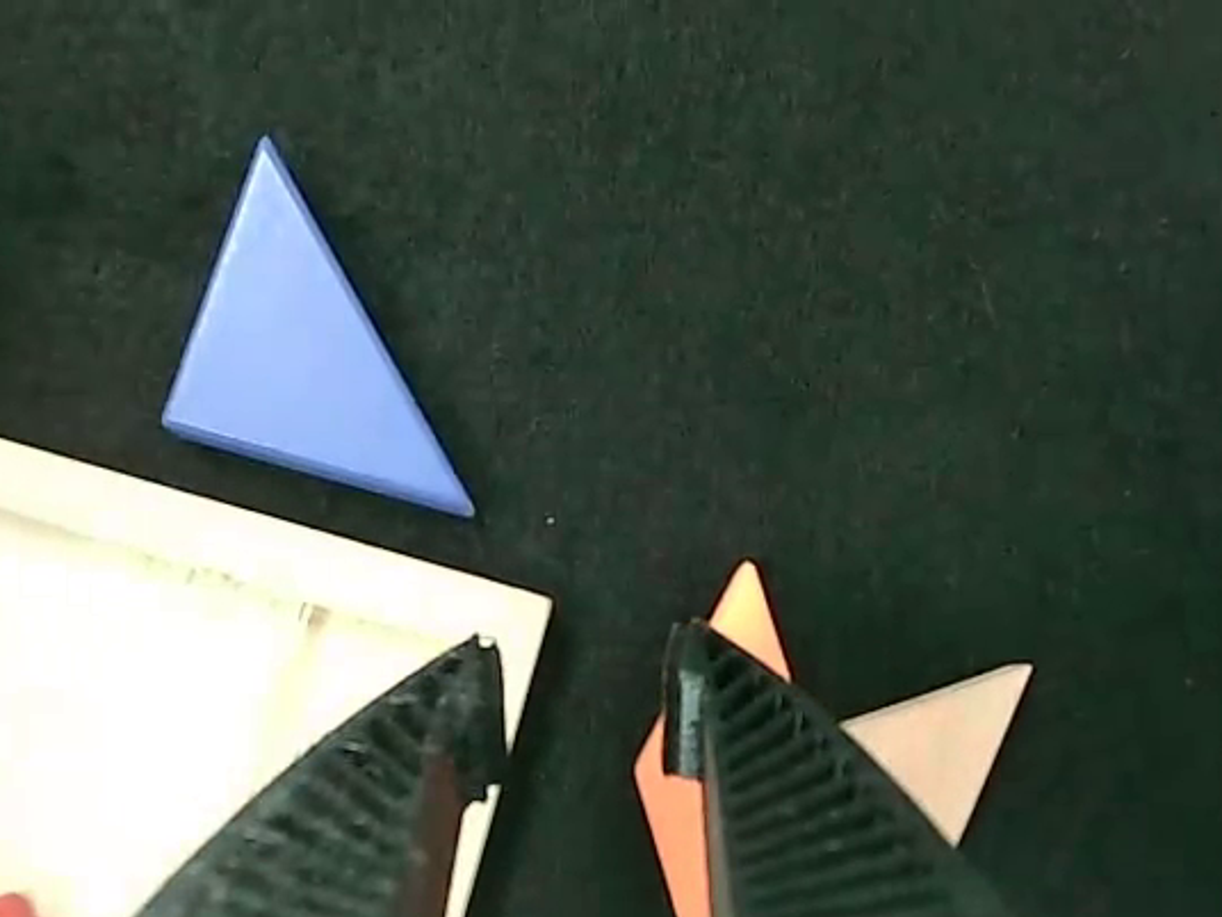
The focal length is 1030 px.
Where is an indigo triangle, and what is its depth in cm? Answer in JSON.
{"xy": [288, 382], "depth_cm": 15.4}
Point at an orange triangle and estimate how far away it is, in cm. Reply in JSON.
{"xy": [744, 617], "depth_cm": 14.8}
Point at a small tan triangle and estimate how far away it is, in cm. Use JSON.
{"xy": [935, 740], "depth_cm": 14.7}
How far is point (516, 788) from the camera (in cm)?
15.2
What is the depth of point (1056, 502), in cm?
16.0
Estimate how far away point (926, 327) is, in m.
0.164
